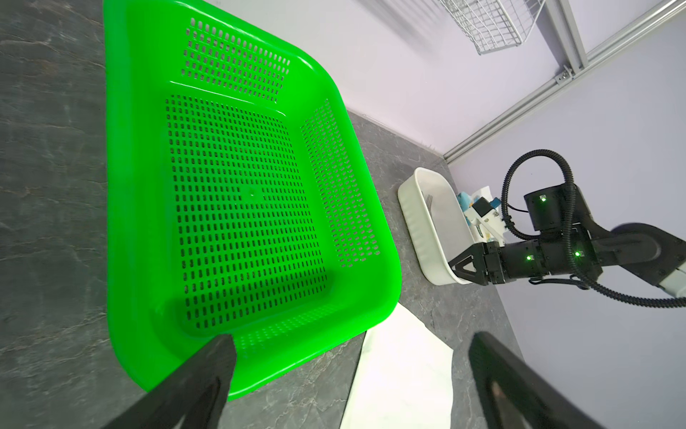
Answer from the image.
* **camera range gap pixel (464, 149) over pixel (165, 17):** 23.6 in
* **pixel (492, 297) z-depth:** 25.8 in
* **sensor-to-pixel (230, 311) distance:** 10.0 in
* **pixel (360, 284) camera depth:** 12.4 in
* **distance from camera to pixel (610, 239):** 12.5 in
